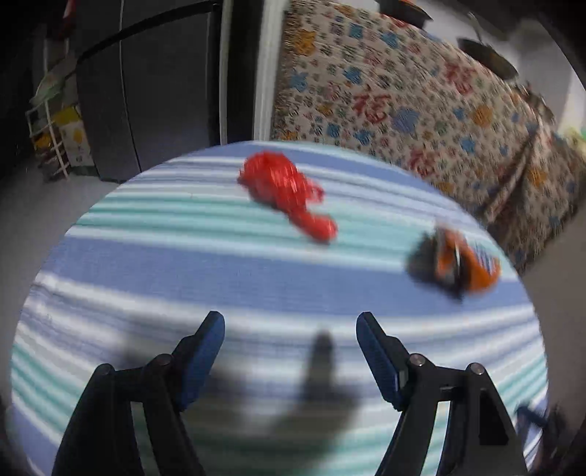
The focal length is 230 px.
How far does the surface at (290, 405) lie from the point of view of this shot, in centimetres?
11.5 centimetres, roughly.

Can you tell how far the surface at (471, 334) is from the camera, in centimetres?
The depth is 15.6 centimetres.

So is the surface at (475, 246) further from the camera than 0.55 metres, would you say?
No

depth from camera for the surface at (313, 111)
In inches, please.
The surface at (313, 111) sits about 24.8 inches away.

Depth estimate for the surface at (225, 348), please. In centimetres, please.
Roughly 13.2 centimetres from the viewpoint.

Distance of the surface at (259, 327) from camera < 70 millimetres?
No

